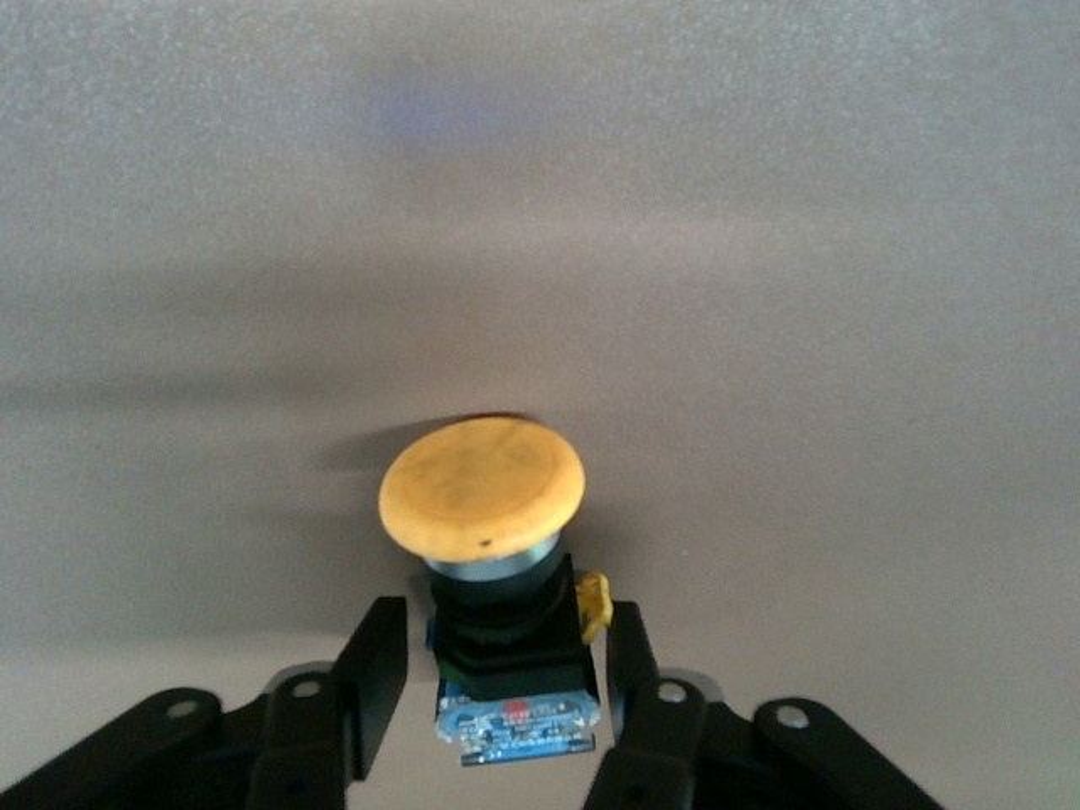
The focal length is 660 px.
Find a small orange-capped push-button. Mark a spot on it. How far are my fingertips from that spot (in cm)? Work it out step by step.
Where the fingertips would meet: at (504, 659), depth ~ 16.4 cm
Small orange-capped push-button: at (485, 488), depth ~ 11.9 cm
Ahead = object depth - fingertip depth = 11.9 - 16.4 = -4.5 cm
Right of the fingertips ~ -0.1 cm
Down from the fingertips ~ -4.8 cm
Total distance = sqrt(ahead**2 + right**2 + down**2) = sqrt((-4.5)**2 + (-0.1)**2 + (-4.8)**2) = 6.6 cm
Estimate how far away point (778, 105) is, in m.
0.11
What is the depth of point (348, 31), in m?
0.10
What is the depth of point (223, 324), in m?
0.12
